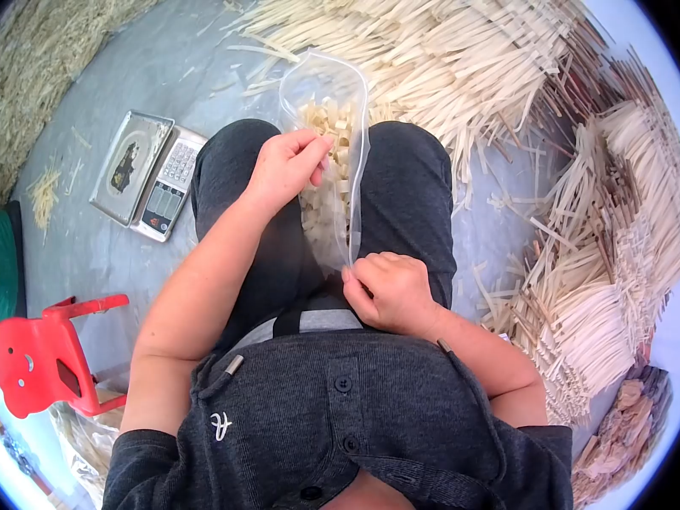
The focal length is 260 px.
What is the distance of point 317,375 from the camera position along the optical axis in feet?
0.578

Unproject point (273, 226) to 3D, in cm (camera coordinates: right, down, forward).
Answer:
(-9.2, -4.0, 35.3)

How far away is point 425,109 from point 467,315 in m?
0.667

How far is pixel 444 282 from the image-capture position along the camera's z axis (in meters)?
0.353

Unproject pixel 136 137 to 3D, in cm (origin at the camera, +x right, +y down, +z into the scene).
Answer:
(-61.0, -35.6, 54.8)

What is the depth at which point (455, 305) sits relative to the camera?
780mm

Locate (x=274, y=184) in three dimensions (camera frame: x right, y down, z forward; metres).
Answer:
(-0.067, -0.073, 0.255)

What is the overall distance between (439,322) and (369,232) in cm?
15.2

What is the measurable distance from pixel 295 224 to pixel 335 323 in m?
0.153

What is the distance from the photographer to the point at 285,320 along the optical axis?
299 mm

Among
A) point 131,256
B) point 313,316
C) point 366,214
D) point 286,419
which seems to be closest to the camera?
point 286,419

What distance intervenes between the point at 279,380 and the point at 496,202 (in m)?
0.882

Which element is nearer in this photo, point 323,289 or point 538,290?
point 323,289

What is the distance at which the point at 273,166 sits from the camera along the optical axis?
0.829 ft

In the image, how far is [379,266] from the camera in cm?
27.3

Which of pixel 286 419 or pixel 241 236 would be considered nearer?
pixel 286 419

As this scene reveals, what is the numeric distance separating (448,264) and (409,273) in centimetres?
11.6

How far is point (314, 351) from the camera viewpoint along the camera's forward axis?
190 millimetres

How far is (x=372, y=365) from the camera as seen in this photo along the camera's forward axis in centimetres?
18.5

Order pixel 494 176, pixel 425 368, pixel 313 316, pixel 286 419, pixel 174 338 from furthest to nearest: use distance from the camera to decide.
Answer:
pixel 494 176
pixel 313 316
pixel 174 338
pixel 425 368
pixel 286 419

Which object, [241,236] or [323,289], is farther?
[323,289]

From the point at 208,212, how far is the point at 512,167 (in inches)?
38.67

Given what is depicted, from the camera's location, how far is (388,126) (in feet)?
1.148
